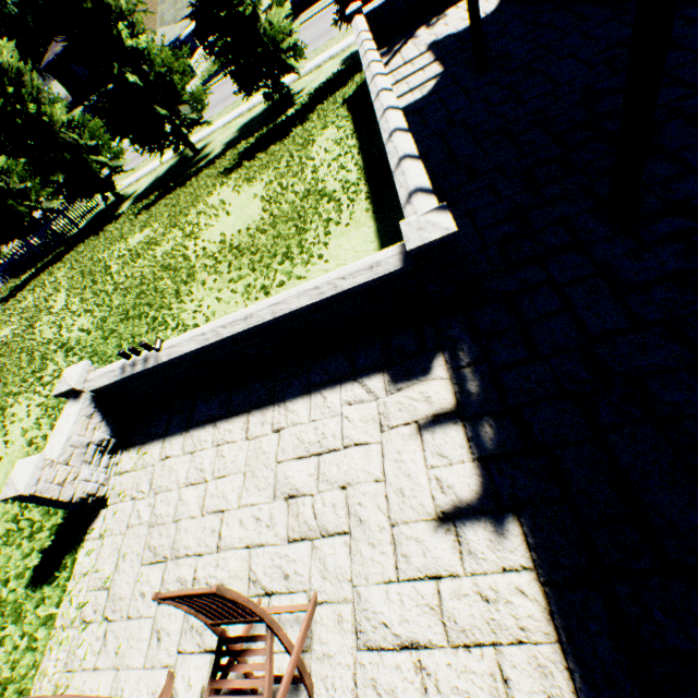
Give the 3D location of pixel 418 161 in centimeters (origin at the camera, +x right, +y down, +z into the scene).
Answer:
(83, -225, 420)

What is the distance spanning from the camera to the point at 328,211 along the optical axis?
6.18 metres

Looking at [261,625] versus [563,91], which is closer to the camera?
[261,625]

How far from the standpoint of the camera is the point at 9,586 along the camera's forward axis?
4.57 metres

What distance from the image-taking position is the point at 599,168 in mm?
3951

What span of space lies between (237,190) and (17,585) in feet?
29.4

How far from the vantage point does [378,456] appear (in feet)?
10.7

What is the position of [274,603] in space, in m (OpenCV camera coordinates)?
(-0.63, 2.15, 2.95)

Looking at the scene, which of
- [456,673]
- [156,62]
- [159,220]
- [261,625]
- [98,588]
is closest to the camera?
[456,673]

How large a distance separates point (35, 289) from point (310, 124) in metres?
11.3

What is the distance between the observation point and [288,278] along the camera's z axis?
216 inches

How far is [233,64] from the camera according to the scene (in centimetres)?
1454

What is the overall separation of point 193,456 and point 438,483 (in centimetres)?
301

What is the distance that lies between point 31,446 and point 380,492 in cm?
679

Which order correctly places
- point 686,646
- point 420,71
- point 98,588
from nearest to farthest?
point 686,646 → point 98,588 → point 420,71

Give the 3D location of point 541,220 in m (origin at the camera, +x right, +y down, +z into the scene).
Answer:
(2.16, -1.44, 3.91)

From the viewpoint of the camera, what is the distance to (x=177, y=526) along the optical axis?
3832 mm

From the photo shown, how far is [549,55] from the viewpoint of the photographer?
5.68 m

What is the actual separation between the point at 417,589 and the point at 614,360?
93.0 inches

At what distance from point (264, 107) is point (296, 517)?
64.9 feet

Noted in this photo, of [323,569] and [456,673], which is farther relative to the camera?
[323,569]

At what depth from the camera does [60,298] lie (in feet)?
35.1

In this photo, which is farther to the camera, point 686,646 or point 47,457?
point 47,457
